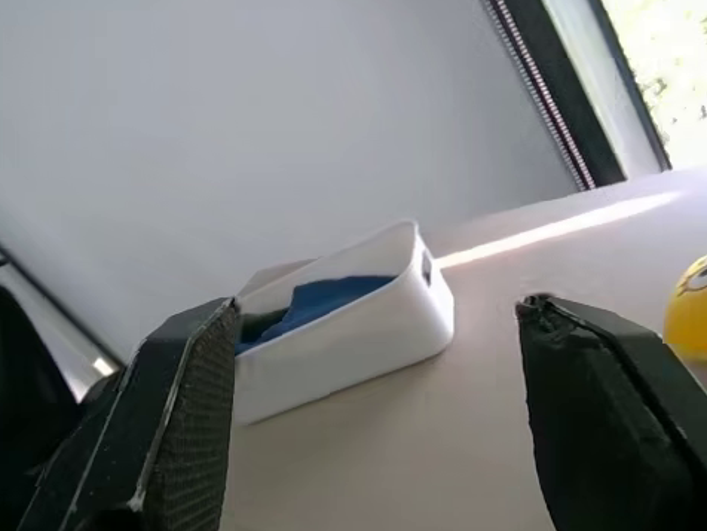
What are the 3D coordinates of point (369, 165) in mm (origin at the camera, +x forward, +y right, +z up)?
(862, 22, 146)

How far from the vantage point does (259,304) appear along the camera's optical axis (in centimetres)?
58.7

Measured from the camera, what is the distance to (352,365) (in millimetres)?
496

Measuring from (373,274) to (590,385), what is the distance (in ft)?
1.497

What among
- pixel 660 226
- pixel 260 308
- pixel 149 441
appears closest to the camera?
pixel 149 441

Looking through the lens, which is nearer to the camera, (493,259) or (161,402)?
(161,402)

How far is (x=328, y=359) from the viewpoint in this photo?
19.51 inches

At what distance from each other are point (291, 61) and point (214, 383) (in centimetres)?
80.8

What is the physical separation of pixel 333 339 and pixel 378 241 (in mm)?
104

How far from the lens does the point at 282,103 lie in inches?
33.97

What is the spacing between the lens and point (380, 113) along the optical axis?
81.3cm

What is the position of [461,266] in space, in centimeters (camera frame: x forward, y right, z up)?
(57.8, 10.4, -0.1)

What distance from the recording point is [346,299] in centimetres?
51.1

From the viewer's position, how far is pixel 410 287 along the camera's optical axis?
0.445m

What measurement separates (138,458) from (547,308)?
0.213ft

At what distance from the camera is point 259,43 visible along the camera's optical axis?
830mm

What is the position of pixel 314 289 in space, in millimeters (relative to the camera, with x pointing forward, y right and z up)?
(544, -37, -22)

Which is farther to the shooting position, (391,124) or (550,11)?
(391,124)

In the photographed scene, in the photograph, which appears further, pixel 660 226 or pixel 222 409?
pixel 660 226

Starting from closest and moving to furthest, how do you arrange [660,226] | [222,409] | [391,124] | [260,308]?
1. [222,409]
2. [660,226]
3. [260,308]
4. [391,124]

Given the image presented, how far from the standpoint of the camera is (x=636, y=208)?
1.562 ft

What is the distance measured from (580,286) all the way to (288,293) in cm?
26.3
